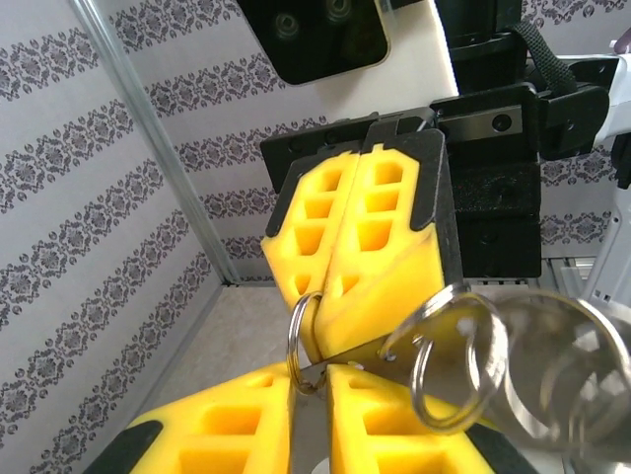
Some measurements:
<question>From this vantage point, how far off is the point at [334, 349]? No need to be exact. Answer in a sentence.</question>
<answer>In this image, the depth of the point at [334, 349] is roughly 4 in.</answer>
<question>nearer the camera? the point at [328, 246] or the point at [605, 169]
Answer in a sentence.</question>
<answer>Checking the point at [328, 246] against the point at [605, 169], the one with less depth is the point at [328, 246].</answer>
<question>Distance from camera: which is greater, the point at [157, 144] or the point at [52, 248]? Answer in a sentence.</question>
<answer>In terms of distance to the camera, between the point at [157, 144] and the point at [52, 248] the larger belongs to the point at [157, 144].</answer>
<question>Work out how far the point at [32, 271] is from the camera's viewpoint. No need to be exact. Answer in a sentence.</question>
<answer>Along the camera's viewing axis, the point at [32, 271] is 25 in out.</answer>
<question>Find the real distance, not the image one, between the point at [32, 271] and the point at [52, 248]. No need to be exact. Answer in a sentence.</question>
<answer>Going straight from the point at [32, 271] to the point at [52, 248] covers 2 in.</answer>
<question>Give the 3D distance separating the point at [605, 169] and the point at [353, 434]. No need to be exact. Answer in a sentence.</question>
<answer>The 3D distance between the point at [605, 169] and the point at [353, 434] comes to 31 in.</answer>
